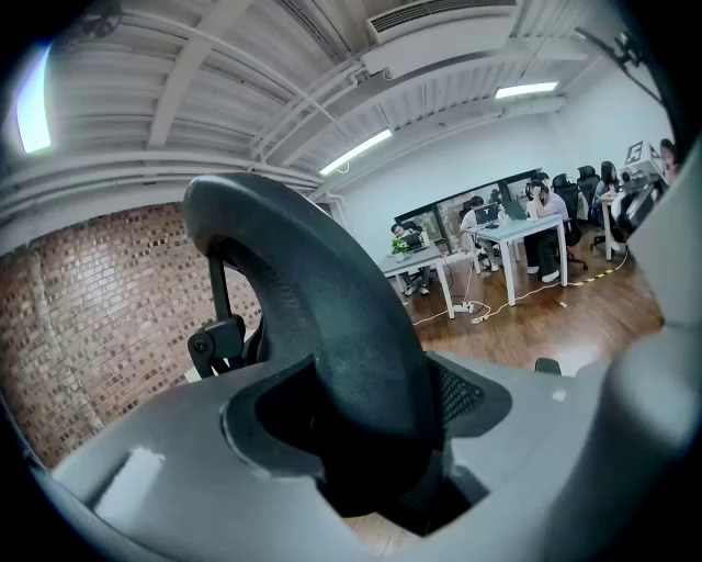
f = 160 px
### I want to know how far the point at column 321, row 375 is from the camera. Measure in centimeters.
7.3 centimeters

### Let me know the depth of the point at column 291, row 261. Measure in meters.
0.071 meters

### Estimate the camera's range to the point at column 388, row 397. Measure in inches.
2.5 inches

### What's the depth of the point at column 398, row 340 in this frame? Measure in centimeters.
6.5 centimeters

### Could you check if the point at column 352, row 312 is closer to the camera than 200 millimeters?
Yes

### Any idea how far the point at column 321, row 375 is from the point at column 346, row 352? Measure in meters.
0.020 meters

